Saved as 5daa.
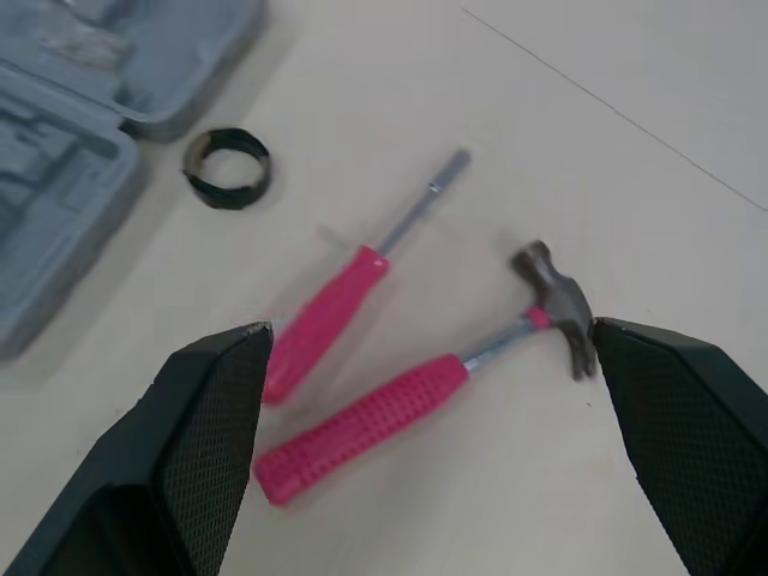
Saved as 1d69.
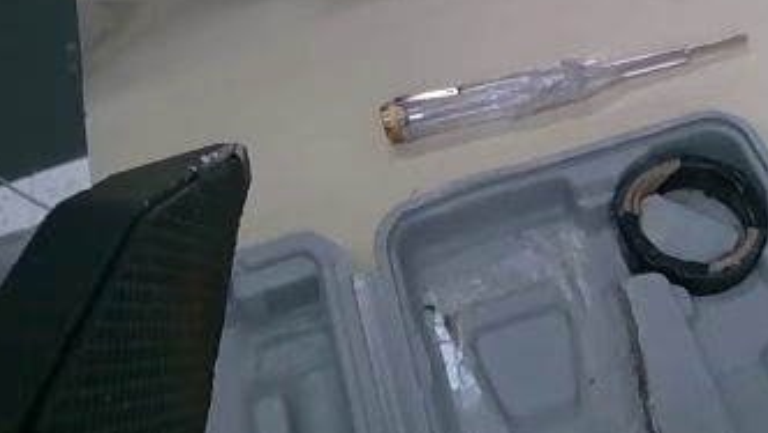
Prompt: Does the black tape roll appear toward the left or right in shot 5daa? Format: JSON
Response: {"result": "left"}

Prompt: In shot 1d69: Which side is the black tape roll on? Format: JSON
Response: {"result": "right"}

